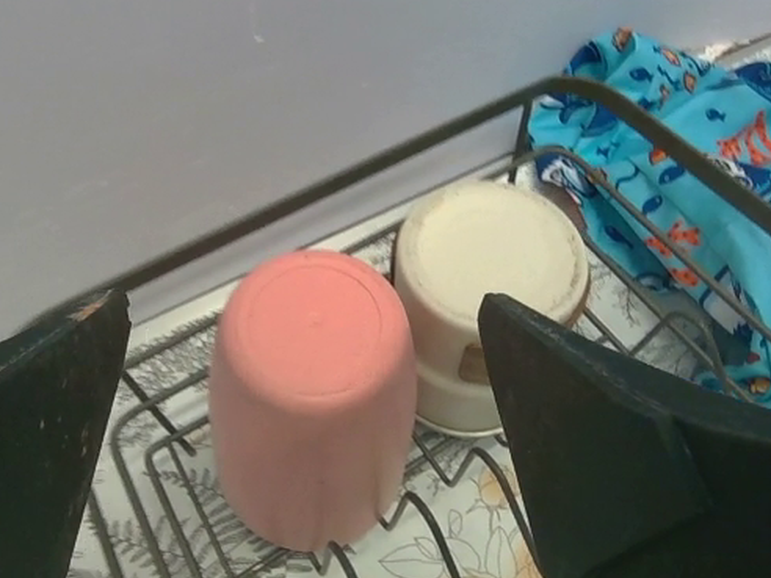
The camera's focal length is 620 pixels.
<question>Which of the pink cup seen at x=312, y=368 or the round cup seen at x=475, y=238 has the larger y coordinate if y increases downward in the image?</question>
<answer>the pink cup</answer>
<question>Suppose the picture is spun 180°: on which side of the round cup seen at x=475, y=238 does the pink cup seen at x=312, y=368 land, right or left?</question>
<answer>right</answer>
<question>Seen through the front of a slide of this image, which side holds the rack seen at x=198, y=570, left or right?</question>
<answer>left</answer>
